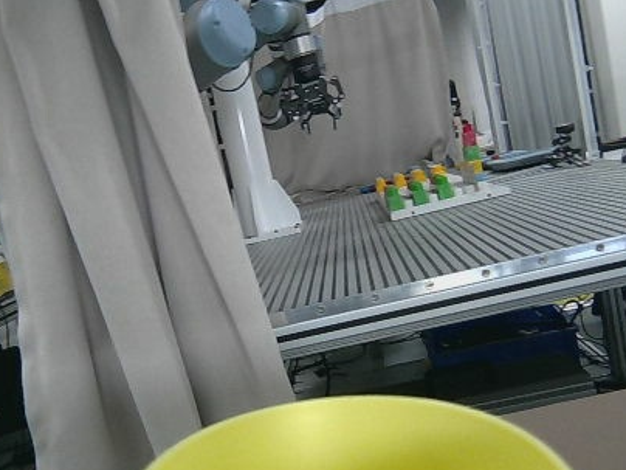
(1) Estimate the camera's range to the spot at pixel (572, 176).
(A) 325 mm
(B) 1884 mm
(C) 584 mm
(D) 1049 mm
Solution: (B) 1884 mm
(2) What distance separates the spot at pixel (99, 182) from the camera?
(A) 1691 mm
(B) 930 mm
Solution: (B) 930 mm
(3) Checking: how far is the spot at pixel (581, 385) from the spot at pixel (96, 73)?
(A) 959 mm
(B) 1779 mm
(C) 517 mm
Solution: (A) 959 mm
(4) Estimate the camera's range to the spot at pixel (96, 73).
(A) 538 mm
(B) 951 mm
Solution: (B) 951 mm
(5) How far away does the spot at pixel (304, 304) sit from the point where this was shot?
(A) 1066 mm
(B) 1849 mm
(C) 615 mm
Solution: (A) 1066 mm
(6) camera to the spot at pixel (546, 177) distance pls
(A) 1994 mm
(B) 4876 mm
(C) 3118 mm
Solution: (A) 1994 mm
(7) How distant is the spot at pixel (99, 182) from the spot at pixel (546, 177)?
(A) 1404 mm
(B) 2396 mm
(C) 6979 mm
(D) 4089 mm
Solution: (A) 1404 mm
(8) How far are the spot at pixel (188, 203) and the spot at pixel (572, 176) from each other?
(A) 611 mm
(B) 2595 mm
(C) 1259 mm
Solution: (C) 1259 mm
